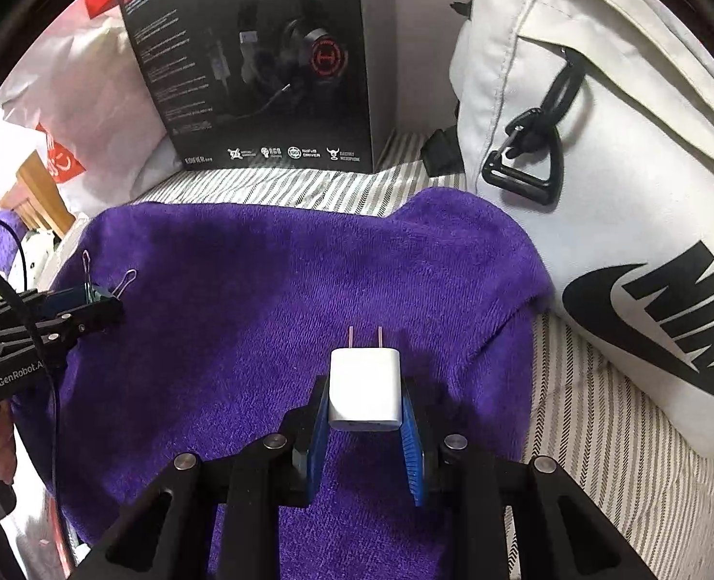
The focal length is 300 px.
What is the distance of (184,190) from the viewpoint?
251mm

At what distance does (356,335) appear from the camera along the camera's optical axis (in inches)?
5.54

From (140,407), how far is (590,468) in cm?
24.7

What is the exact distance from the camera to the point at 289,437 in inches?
3.00

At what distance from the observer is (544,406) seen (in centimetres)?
11.7

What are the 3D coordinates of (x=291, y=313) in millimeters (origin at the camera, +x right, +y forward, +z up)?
(-34, 152, -12)

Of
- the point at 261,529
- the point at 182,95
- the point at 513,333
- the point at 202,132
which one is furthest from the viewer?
the point at 202,132

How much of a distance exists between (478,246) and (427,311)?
0.039 metres

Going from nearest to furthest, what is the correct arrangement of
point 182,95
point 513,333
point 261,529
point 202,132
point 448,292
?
point 261,529
point 513,333
point 448,292
point 182,95
point 202,132

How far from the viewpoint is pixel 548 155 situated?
3.48 inches

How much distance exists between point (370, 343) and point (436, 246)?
0.177ft

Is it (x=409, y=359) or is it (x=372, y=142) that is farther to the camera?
(x=372, y=142)

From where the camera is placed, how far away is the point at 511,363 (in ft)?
0.325

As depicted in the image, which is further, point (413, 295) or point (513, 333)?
point (413, 295)

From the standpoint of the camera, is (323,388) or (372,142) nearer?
(323,388)

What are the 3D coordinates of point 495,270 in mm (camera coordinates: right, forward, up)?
(58, 116, 9)

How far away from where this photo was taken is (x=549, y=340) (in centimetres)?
13.5

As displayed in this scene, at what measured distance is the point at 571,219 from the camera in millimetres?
95

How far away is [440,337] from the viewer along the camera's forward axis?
0.132 metres

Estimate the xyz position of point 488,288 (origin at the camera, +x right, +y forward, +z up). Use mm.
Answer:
(55, 117, 1)

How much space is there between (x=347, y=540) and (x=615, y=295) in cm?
15.4

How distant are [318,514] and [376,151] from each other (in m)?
0.238

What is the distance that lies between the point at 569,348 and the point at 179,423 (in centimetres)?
21.3
